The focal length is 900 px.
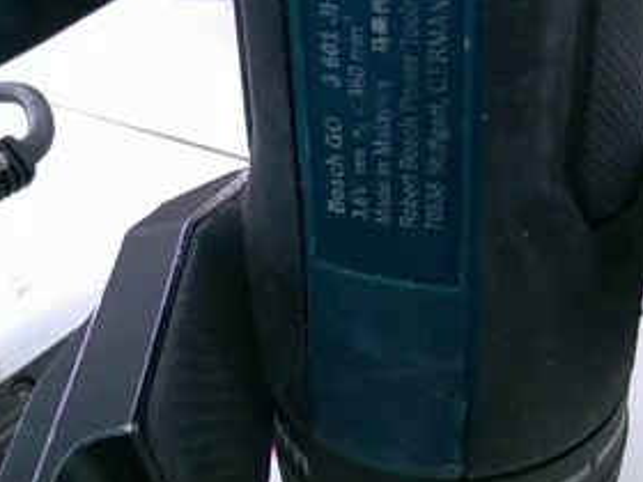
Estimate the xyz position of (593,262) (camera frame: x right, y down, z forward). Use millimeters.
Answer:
(23, 2, 75)

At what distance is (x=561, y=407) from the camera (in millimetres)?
82

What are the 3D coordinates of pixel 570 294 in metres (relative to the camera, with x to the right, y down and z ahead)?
(0.021, 0.004, 0.075)

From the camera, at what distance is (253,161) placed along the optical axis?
0.248ft

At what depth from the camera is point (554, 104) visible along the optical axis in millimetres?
65

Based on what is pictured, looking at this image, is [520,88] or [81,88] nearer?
[520,88]

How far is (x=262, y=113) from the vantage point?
0.071 metres

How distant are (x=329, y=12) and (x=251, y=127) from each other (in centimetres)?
1.5

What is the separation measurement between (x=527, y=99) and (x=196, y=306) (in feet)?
0.106

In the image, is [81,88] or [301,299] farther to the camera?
[81,88]

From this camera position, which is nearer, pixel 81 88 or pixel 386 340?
pixel 386 340

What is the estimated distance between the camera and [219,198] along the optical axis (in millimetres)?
88

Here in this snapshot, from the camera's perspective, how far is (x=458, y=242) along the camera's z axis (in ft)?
0.231

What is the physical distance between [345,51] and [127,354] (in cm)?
2.8

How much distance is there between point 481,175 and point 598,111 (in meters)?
0.011

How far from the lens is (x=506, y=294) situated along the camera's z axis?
73 mm

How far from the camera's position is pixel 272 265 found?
7.9 cm

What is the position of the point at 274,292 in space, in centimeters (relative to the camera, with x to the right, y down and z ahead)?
(-0.4, 0.4, 8.1)

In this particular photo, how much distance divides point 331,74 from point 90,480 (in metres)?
0.033

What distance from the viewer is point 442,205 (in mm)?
69
